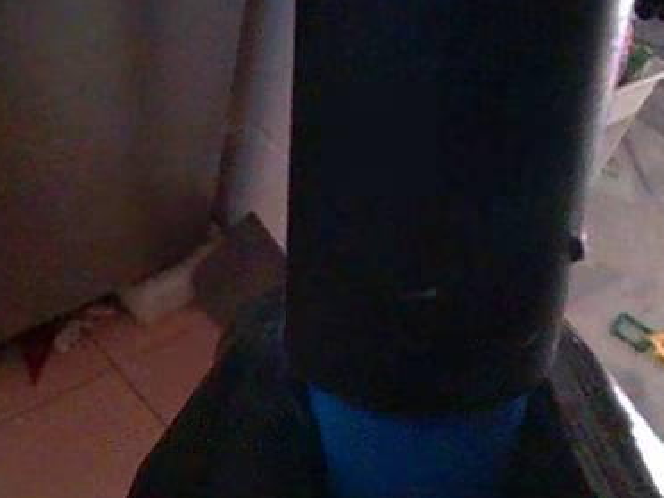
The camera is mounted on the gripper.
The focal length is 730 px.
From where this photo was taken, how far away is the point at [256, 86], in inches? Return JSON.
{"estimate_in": 41}
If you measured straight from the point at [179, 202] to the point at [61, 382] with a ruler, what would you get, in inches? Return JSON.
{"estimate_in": 12}
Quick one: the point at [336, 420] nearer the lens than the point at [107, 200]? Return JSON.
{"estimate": true}
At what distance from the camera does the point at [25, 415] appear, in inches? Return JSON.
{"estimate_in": 37}
